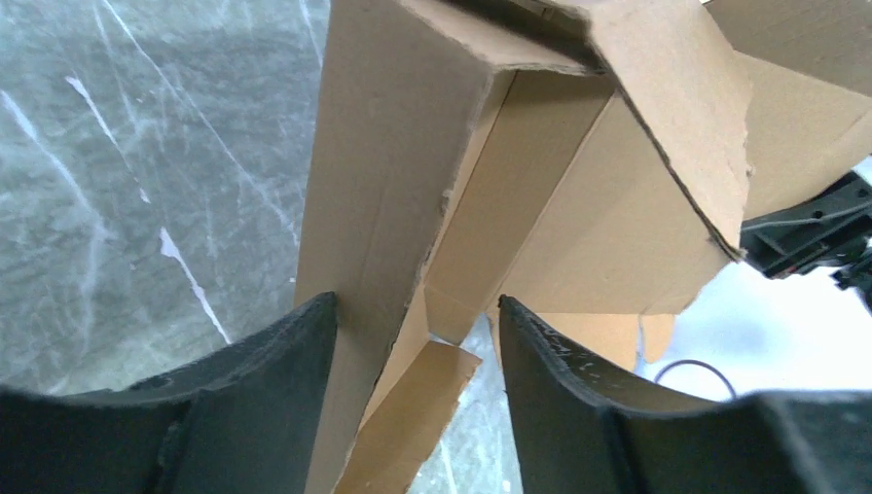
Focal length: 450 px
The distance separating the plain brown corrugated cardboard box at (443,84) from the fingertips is 7.5cm.
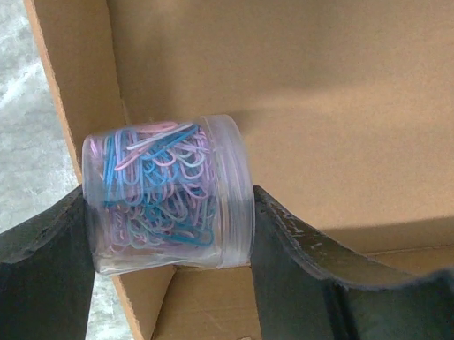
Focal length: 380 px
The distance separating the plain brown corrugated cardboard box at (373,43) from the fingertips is 12.3cm.
